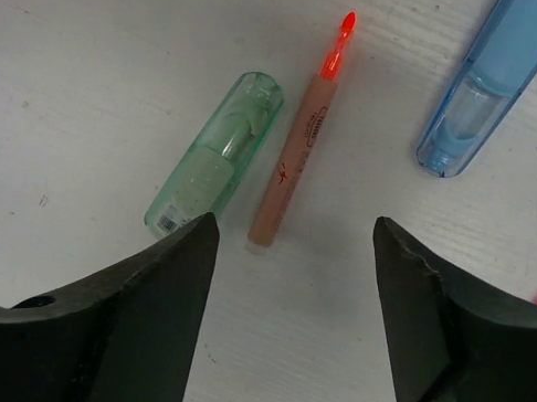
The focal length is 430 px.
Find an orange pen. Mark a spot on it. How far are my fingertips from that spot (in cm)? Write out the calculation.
Where the fingertips would meet: at (294, 228), depth ≈ 14.9 cm
Orange pen: at (320, 91), depth ≈ 17.1 cm
Forward = object depth − fingertip depth = 17.1 − 14.9 = 2.2 cm
Right of the fingertips ≈ 0.9 cm
Down from the fingertips ≈ -5.2 cm
Total distance = √(forward² + right² + down²) = √(2.2² + 0.9² + (-5.2)²) = 5.7 cm
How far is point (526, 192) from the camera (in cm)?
17.8
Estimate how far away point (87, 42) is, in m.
0.18
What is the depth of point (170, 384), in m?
0.10
